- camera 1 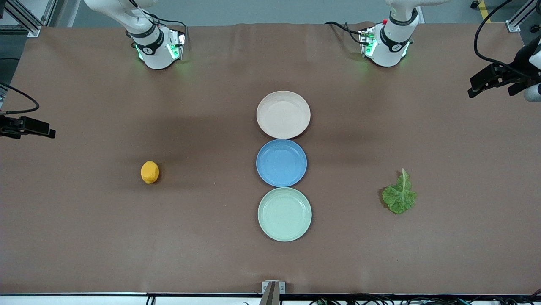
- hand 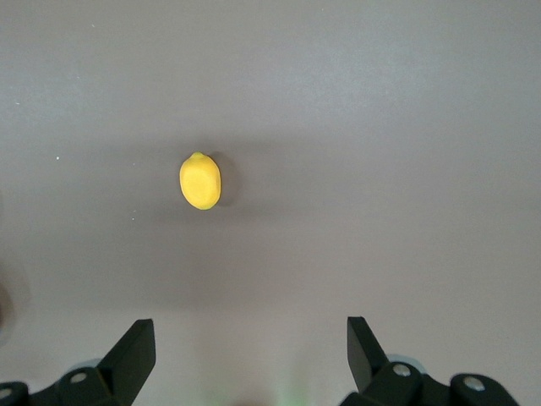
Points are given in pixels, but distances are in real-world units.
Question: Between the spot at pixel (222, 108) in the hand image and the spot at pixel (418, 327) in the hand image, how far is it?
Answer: 527 mm

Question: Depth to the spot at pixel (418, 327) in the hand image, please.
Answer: 608 mm

